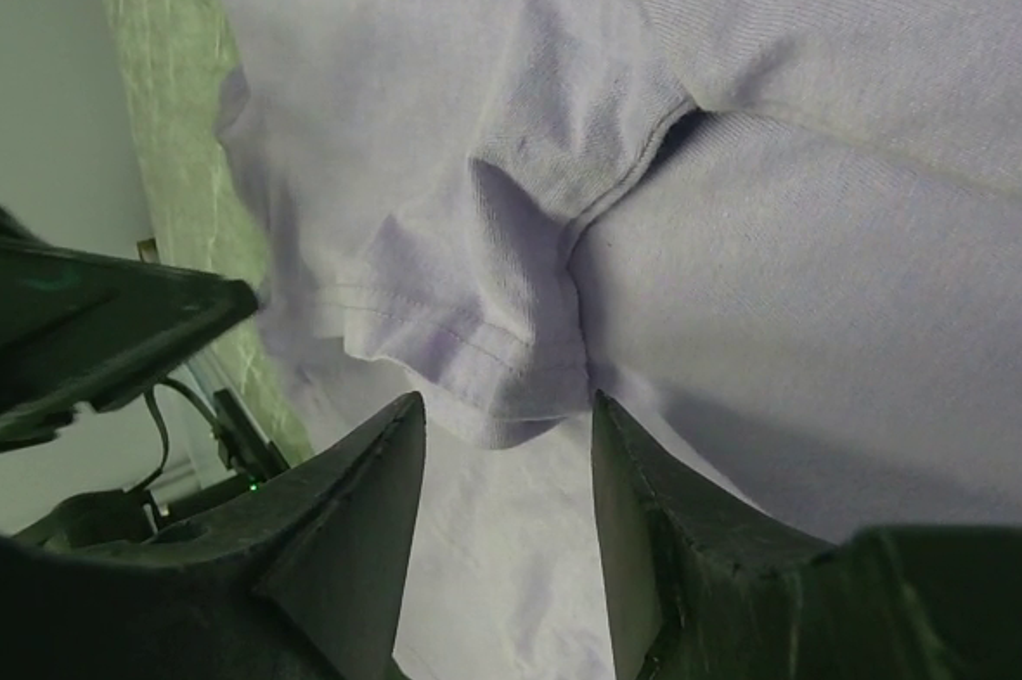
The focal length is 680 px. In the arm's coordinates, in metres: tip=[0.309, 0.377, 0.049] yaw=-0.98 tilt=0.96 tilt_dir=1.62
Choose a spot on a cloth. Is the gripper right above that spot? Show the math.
Cloth: pixel (811, 270)
Where the gripper would land: (557, 389)
Offset right in the image ≈ 0.047 m
Offset up in the image ≈ 0.040 m
Image right, in the arm's axes = (cos(yaw), sin(yaw)) = (cos(-0.98), sin(-0.98)) = (0.557, -0.830)
Image up, in the arm's axes = (-sin(yaw), cos(yaw)) = (0.830, 0.557)
Move = offset right × image right + offset up × image up = 0.047 × (0.557, -0.830) + 0.040 × (0.830, 0.557) = (0.059, -0.017) m
New position = tip + move = (0.309, 0.377) + (0.059, -0.017) = (0.368, 0.360) m
Distance to move = √(0.059² + (-0.017)²) = 0.061 m
Lined up (within 0.02 m)? 0.061 ≥ 0.02, so no
